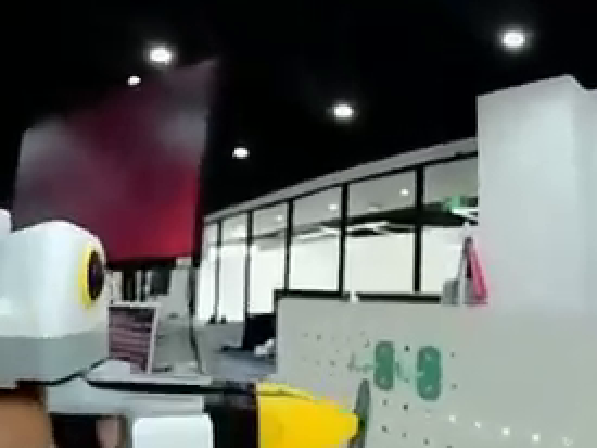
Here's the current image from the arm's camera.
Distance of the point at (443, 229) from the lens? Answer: That's 388.4 centimetres.
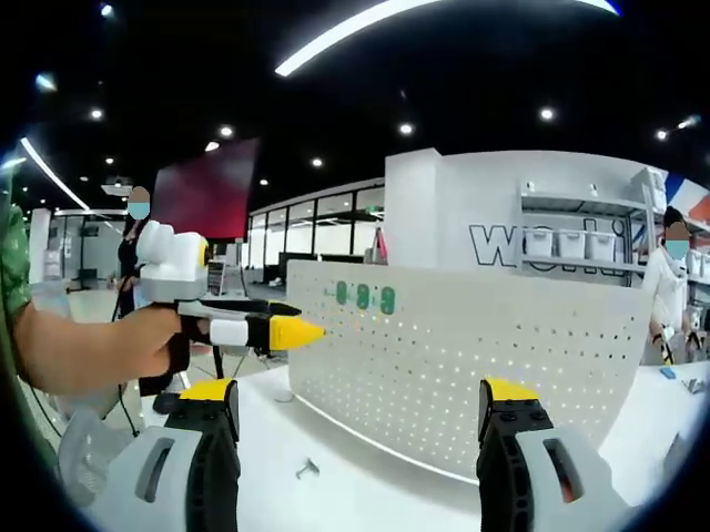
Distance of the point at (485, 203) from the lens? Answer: That's 236.4 centimetres.
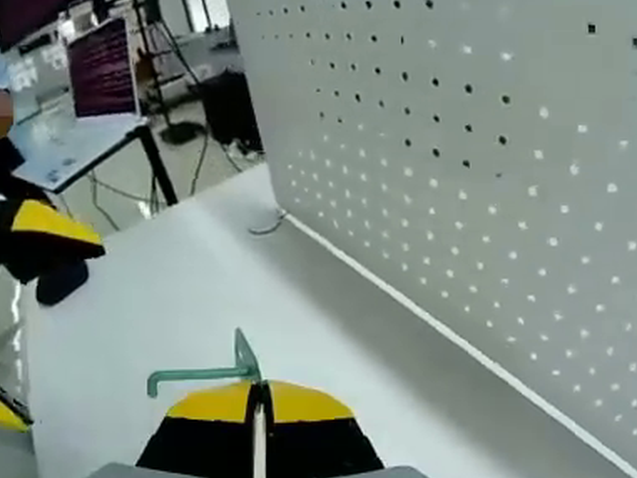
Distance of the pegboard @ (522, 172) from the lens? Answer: That's 19.0 centimetres.
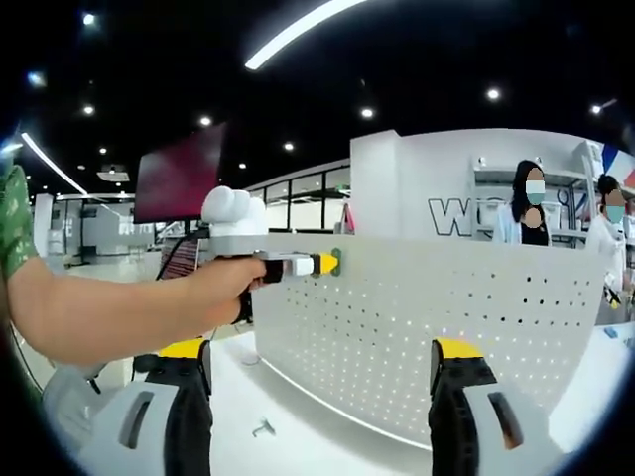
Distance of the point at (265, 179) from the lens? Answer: That's 511.2 centimetres.
